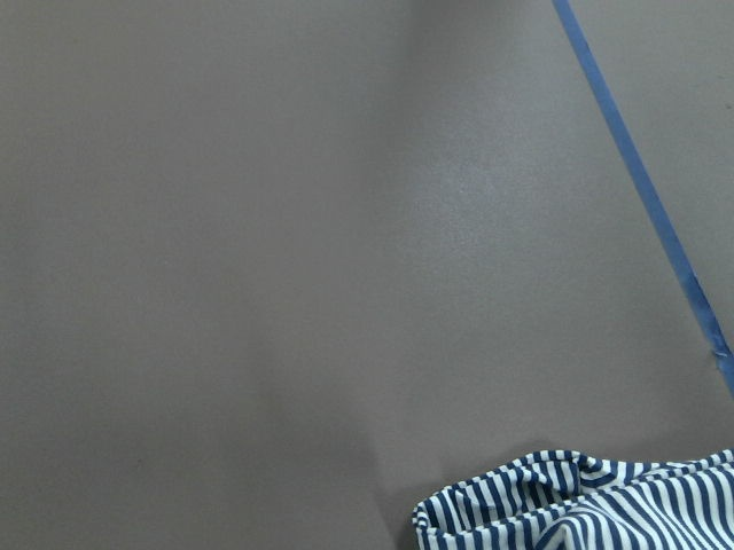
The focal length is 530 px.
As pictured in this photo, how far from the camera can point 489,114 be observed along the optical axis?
0.953ft

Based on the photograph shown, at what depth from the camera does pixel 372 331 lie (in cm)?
24.3

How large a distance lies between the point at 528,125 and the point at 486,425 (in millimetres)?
162

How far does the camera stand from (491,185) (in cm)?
27.5

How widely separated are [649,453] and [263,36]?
0.286m

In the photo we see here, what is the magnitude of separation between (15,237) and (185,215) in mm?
76

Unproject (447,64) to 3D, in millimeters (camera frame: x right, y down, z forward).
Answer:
(45, -120, 300)

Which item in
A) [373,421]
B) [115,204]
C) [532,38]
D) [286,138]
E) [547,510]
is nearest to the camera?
[547,510]

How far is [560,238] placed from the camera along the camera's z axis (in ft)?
0.878

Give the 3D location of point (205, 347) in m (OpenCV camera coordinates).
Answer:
(-0.071, 0.031, 0.234)

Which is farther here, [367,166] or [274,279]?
[367,166]

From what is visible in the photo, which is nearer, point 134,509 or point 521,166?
point 134,509

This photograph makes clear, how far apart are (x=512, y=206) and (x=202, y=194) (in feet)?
0.506

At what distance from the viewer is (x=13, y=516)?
20.5cm

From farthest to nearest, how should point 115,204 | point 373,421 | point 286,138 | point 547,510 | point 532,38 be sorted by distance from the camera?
point 532,38 → point 286,138 → point 115,204 → point 373,421 → point 547,510

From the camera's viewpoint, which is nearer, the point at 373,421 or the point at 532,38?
the point at 373,421

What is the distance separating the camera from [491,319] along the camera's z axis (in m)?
0.250

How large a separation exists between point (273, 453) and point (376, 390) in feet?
0.166

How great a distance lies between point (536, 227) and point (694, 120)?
12.4 centimetres

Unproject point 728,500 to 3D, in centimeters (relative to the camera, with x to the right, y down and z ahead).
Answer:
(15.0, 9.2, 21.9)

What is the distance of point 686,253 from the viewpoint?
0.271 metres

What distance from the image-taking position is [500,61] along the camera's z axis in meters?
0.304

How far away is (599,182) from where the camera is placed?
0.281 metres
